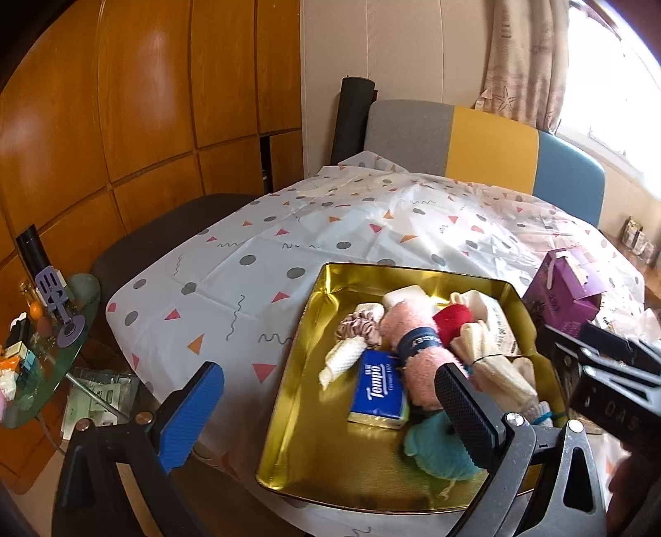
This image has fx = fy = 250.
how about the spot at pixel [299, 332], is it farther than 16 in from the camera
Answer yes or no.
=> No.
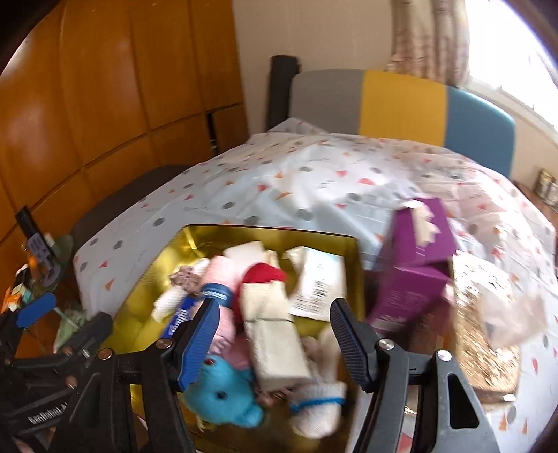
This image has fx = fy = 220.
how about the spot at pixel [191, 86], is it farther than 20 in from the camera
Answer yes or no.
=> Yes.
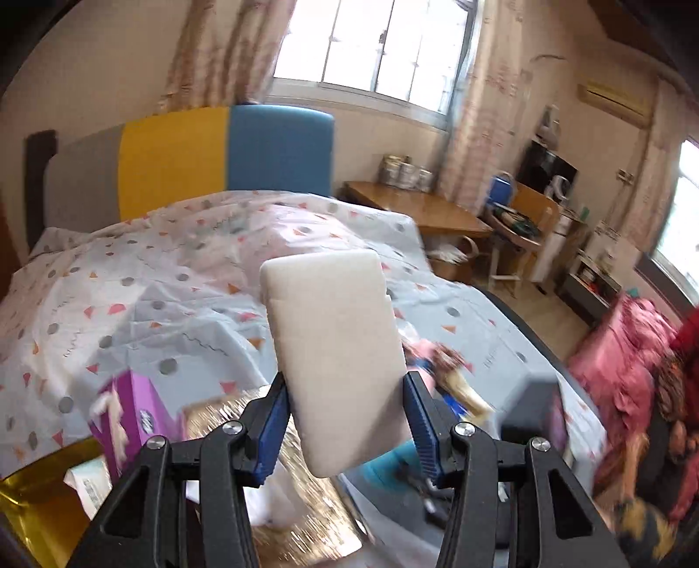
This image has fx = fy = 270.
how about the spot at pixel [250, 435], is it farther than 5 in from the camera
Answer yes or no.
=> No.
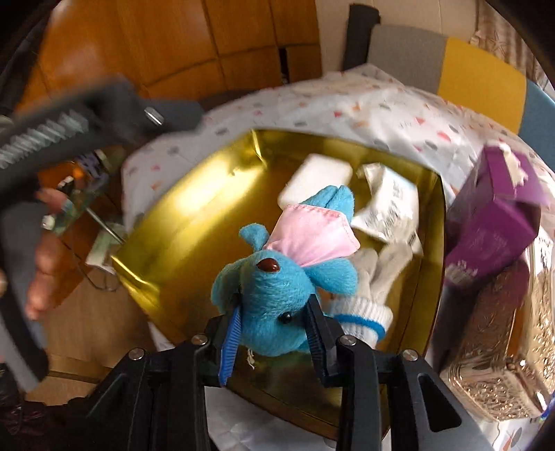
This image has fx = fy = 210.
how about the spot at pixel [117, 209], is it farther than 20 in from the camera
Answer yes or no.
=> Yes.
